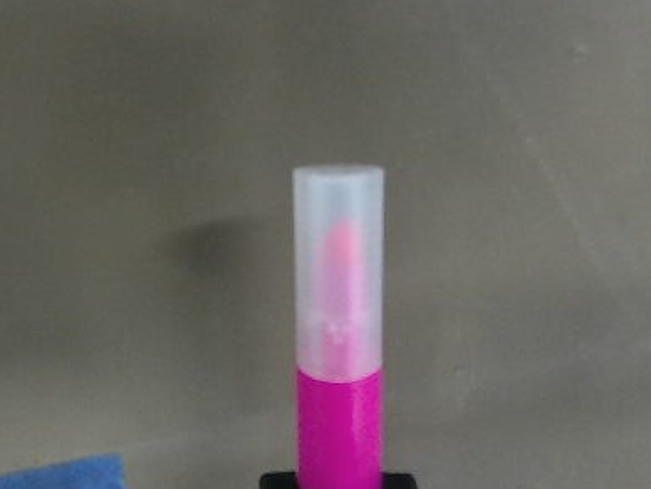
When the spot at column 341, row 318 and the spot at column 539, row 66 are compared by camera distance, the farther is the spot at column 539, row 66.
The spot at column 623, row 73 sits 16.4 cm from the camera.
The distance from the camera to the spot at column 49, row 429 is 17.2 cm.
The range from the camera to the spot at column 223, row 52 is 15.7 cm.
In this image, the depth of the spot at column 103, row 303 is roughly 16.7 cm.
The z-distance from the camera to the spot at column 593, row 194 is 16.9 cm.
